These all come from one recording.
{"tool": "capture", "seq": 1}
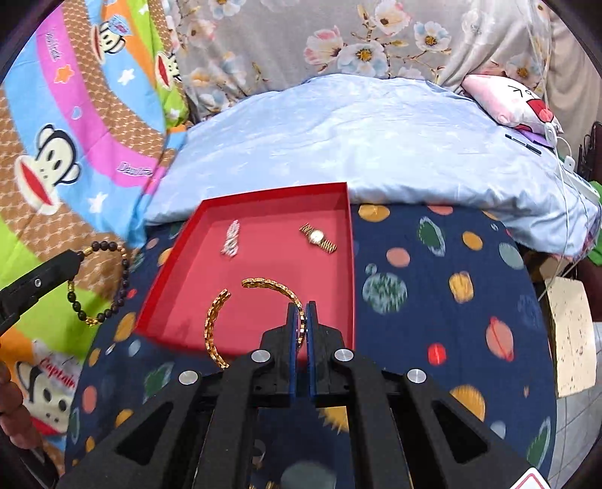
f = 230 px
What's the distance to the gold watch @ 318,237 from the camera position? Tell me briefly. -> About 308mm from the camera.
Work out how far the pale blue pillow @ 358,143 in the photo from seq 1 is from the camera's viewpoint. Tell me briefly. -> 429mm or so.
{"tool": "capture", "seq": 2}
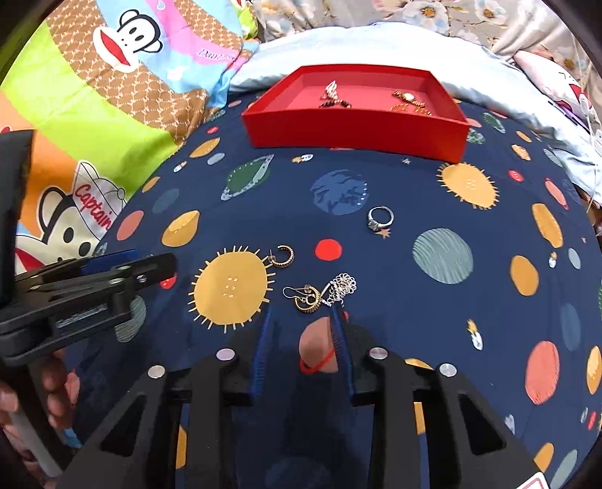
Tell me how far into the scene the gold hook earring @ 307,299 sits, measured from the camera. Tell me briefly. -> Its depth is about 152mm.
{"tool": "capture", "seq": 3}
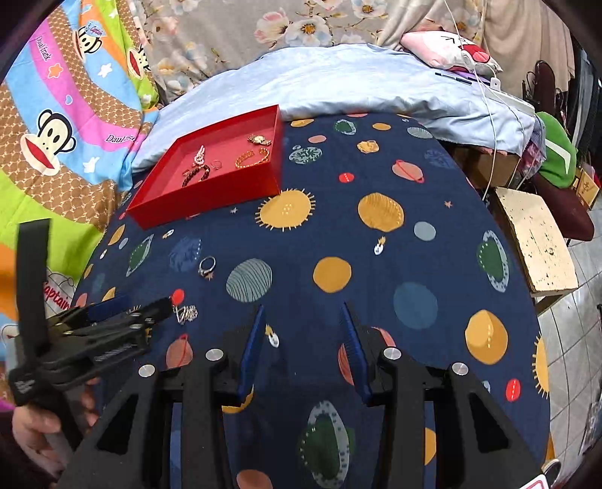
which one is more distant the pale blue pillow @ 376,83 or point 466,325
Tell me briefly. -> The pale blue pillow @ 376,83, it's more distant.
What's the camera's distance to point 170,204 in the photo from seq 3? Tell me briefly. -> 282mm, roughly.
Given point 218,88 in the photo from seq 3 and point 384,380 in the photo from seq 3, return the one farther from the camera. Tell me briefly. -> Looks like point 218,88 in the photo from seq 3.
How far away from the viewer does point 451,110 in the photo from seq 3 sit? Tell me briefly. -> It's roughly 369mm from the lens.
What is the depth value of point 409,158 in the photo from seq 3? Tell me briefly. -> That's 293mm.
